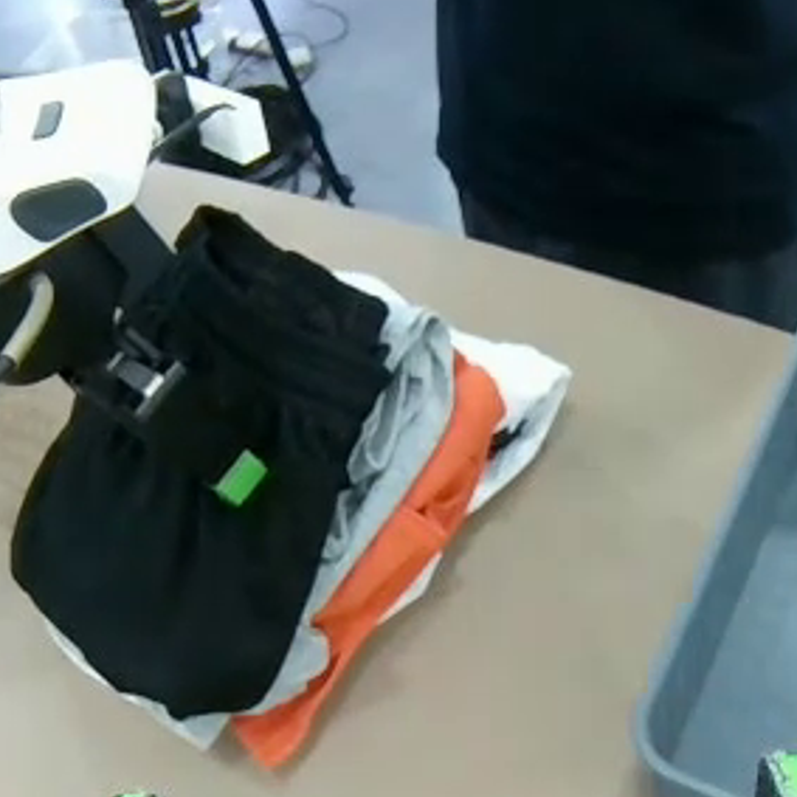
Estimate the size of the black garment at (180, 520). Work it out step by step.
True span ~ 22.3 cm
Edge pixels: (109, 679), (299, 258)
Span in the image = sqrt((299 - 109)**2 + (679 - 258)**2) = 462 px
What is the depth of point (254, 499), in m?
0.450
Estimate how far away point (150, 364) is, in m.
0.395
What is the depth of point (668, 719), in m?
0.459
